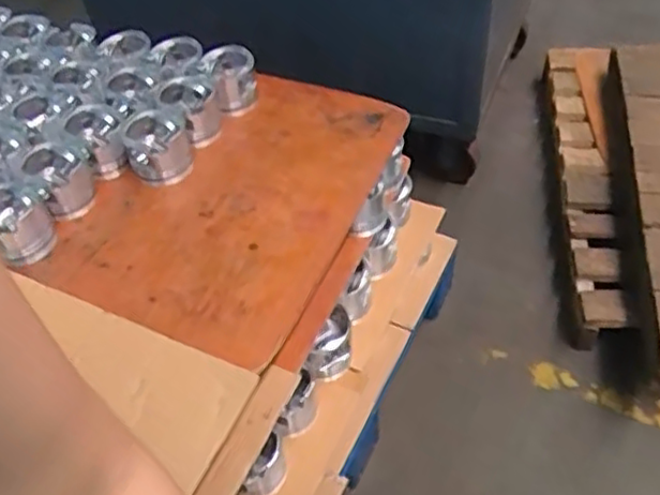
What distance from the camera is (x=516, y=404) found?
1.478 meters

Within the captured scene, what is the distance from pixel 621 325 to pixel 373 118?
661 mm

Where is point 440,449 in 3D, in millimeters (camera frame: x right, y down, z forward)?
(230, 419, 1461)

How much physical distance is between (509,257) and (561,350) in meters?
0.307

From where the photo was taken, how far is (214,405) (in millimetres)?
977

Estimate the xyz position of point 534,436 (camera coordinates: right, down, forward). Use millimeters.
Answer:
(419, 388, 1445)

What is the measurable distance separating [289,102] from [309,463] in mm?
710

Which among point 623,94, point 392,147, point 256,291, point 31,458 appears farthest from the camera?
point 623,94

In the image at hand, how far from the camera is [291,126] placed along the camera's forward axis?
1.348 m

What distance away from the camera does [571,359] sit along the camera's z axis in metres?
1.496

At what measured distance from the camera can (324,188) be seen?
1244 millimetres

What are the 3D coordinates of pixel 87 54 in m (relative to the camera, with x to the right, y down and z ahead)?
(-0.498, -0.397, 1.443)

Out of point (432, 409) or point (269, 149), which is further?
point (432, 409)

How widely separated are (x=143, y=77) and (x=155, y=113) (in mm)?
129

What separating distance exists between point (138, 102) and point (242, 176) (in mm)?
254

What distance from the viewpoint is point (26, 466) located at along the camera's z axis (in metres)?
0.299

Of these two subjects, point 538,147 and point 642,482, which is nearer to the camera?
point 642,482

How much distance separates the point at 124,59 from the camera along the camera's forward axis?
4.685 ft

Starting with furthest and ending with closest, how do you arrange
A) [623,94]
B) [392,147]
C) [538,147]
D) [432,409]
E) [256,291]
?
[538,147]
[623,94]
[432,409]
[392,147]
[256,291]

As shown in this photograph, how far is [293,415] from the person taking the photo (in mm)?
1125

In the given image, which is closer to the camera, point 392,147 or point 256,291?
point 256,291

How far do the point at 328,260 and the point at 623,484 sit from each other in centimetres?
75.3

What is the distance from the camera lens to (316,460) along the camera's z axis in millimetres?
1186
